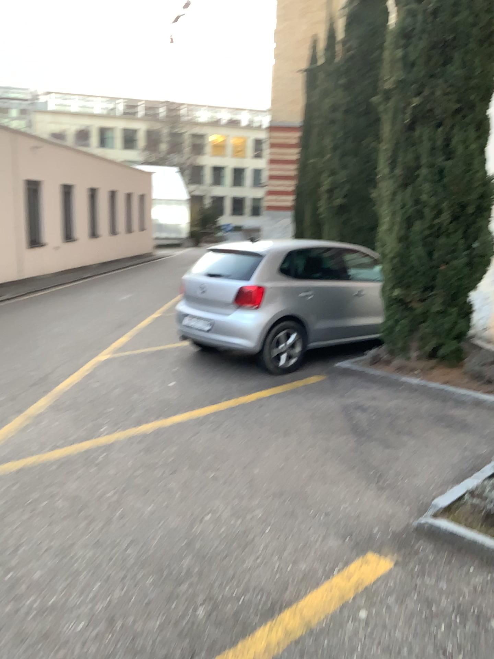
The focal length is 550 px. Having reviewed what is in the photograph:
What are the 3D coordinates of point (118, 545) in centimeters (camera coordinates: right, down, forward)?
(-64, 113, 277)

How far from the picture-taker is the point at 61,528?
293 cm

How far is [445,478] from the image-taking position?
11.7 feet

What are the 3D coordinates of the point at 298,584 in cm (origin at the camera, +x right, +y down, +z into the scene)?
(23, 117, 246)

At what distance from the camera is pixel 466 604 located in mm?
2391

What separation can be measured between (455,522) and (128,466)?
206cm

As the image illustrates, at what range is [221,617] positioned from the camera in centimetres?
225

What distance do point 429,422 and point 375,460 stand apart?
1.11m

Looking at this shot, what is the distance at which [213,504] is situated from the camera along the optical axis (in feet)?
10.5

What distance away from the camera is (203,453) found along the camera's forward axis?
3.95 meters

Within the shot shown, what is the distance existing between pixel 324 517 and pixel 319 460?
2.64ft

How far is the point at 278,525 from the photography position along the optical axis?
3.00m

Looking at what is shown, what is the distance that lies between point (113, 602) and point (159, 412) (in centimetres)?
258

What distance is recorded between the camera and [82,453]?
3.93 meters

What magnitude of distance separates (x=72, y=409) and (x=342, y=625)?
10.8 feet

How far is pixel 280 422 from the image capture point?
469cm

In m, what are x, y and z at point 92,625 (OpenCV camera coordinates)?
(-0.62, 1.22, 2.21)
